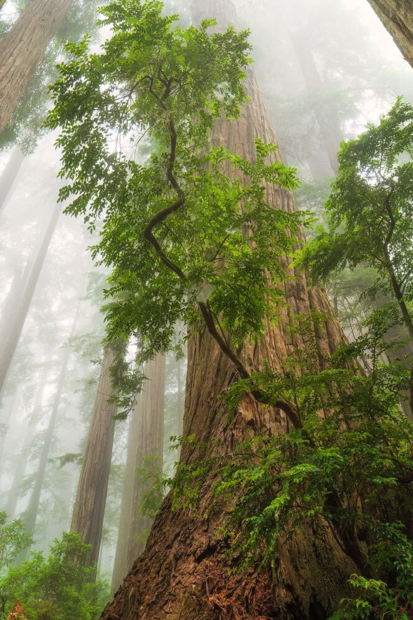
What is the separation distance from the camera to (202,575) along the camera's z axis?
7.51ft

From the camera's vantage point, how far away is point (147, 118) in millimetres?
2940

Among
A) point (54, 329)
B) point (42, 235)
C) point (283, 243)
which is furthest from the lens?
point (42, 235)

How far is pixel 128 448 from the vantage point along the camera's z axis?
1691 cm

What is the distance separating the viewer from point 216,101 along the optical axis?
2.83 metres

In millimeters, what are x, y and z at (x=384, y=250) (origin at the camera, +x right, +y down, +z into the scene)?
(1040, -364, 2363)

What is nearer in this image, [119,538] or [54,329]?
[119,538]

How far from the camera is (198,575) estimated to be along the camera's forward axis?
2.30 metres

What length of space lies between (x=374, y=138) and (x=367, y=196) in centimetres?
38

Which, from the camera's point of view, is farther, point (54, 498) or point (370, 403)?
point (54, 498)

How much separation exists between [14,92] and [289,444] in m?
6.62

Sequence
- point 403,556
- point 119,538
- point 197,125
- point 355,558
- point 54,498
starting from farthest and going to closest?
point 54,498 > point 119,538 > point 197,125 > point 355,558 > point 403,556

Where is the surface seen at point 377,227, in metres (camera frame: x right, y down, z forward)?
(1.04, -0.51, 2.44)

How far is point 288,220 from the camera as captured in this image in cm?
242

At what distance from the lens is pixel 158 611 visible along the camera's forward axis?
231 cm

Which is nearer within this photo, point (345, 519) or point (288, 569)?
point (345, 519)

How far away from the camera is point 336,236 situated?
2.49m

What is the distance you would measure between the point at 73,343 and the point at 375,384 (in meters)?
16.6

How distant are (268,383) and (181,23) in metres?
17.7

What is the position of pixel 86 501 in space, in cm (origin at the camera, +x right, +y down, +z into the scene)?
(-248, 387, 824)

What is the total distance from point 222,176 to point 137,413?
41.9ft

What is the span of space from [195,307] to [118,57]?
1.79 metres

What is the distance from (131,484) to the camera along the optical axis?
12.1m
